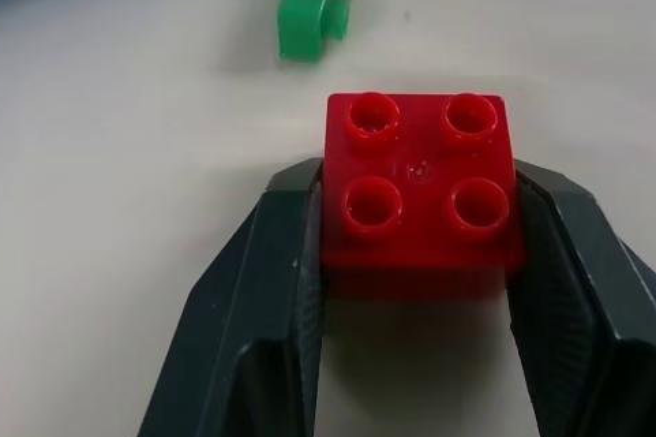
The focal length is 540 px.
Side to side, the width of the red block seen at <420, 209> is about 3cm.
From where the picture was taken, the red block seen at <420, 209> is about 9cm away.
